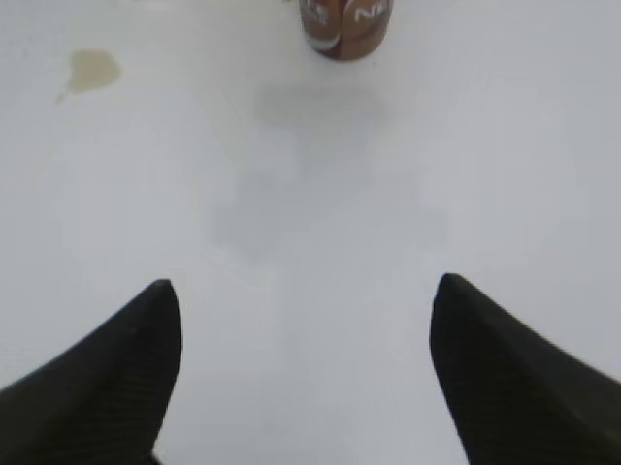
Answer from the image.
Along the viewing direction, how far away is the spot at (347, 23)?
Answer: Its depth is about 26.4 cm.
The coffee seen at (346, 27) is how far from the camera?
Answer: Approximately 26.8 cm.
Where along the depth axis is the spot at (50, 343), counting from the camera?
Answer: 29.5 cm.
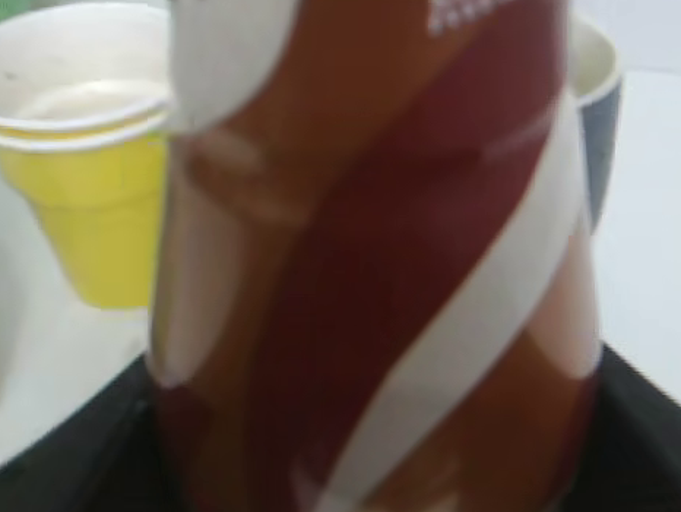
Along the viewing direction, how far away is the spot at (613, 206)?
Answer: Its depth is about 28.5 cm.
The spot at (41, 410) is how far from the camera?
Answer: Approximately 22.6 cm.
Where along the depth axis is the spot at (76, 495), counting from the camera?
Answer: 7.6 cm.
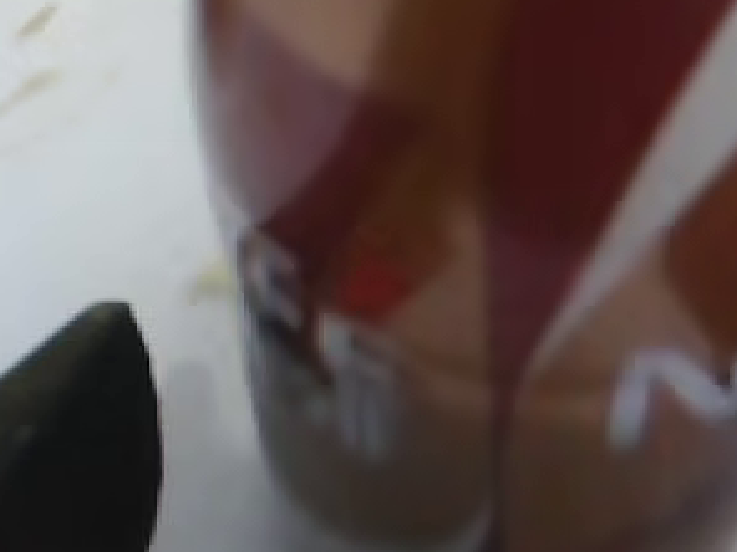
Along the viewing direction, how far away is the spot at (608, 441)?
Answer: Its depth is about 9.3 cm.
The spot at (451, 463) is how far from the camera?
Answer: Approximately 9.6 cm.
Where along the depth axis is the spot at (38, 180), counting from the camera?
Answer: 17.1 cm.
